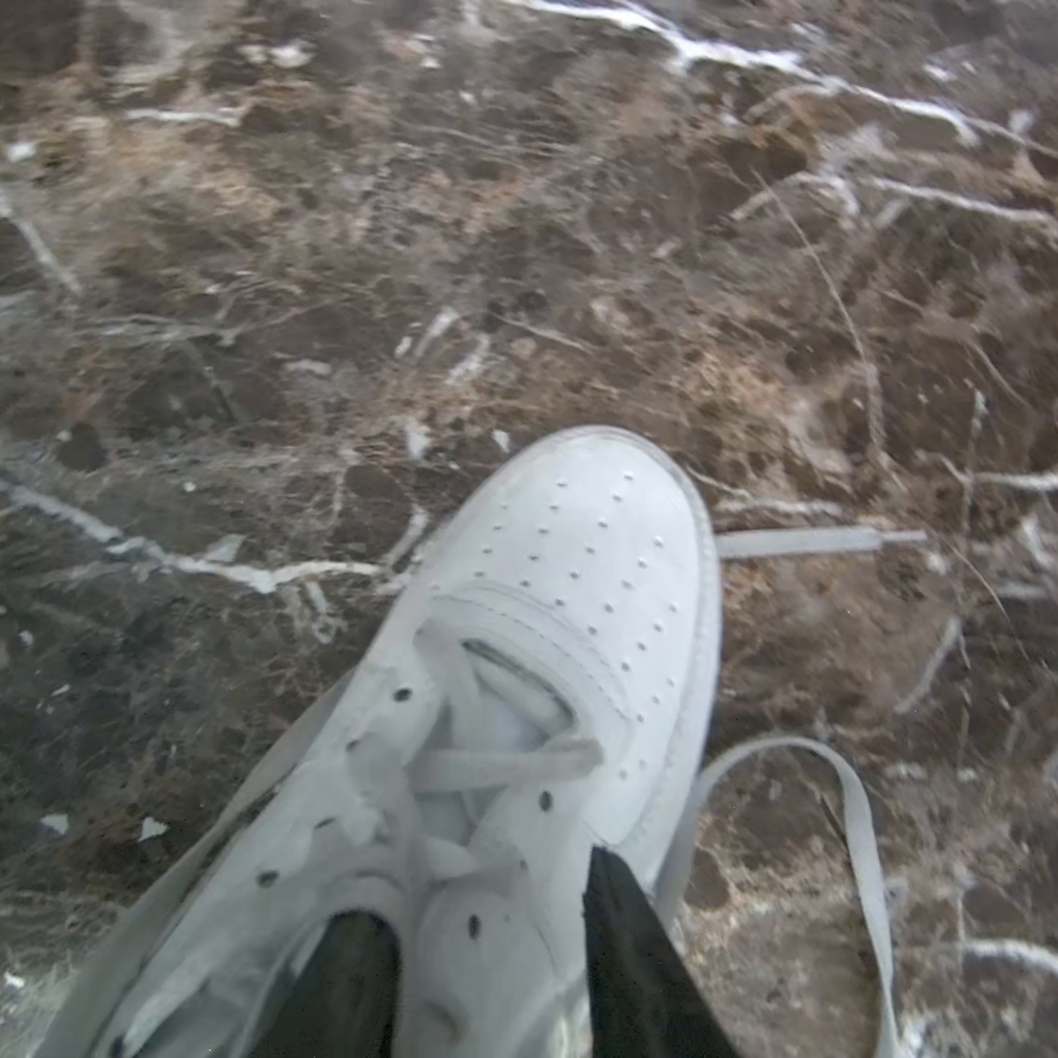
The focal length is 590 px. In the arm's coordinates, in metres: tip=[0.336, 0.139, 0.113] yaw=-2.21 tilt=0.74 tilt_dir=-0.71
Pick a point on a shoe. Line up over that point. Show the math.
Shoe: at (576, 568)
Where the gripper would land: (468, 801)
Offset right in the image ≈ 0.024 m
Offset up in the image ≈ 0.058 m
Image right, in the arm's axes = (cos(yaw), sin(yaw)) = (cos(-2.21), sin(-2.21)) = (-0.597, -0.803)
Image up, in the arm's axes = (-sin(yaw), cos(yaw)) = (0.803, -0.597)
Move = offset right * image right + offset up * image up = 0.024 * (-0.597, -0.803) + 0.058 * (0.803, -0.597) = (0.032, -0.054) m
New position = tip + move = (0.336, 0.139) + (0.032, -0.054) = (0.368, 0.085) m
Distance to move = sqrt(0.032^2 + (-0.054)^2) = 0.063 m
Lined up already (within 0.02 m)? 0.063 >= 0.02, so no
